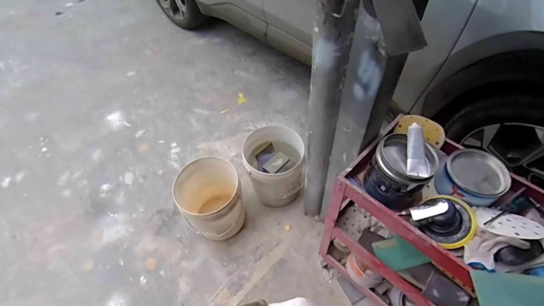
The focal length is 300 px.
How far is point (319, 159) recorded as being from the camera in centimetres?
111.4

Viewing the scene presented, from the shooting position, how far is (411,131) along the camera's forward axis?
2.510ft

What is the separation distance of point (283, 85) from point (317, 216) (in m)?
0.99

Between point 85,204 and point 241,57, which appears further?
point 241,57

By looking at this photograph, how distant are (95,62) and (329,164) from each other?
2.05 metres

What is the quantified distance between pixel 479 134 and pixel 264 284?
112.1 cm

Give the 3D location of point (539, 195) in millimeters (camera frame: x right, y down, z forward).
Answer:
(686, 109, 759)

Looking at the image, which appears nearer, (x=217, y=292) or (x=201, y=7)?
(x=217, y=292)

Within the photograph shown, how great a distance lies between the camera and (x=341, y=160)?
1.00 m

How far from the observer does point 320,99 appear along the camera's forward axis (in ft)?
2.87

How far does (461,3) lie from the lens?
0.94 meters

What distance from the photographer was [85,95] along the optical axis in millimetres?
2061

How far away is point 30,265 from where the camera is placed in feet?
4.71

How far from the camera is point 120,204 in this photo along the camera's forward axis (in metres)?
1.62

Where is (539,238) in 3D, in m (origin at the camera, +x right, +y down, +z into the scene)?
(0.591, 0.190, 0.656)

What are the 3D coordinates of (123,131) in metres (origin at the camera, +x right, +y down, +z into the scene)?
(-0.937, -0.135, 1.876)

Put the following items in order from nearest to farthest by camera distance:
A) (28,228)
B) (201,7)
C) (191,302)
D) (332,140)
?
1. (332,140)
2. (191,302)
3. (28,228)
4. (201,7)

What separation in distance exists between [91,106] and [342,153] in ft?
5.95

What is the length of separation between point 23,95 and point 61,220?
107.0 cm

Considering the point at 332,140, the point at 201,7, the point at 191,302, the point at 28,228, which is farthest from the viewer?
the point at 201,7

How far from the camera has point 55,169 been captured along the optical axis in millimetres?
1739

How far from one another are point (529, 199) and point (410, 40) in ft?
1.87

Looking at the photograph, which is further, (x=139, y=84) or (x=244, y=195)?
(x=139, y=84)
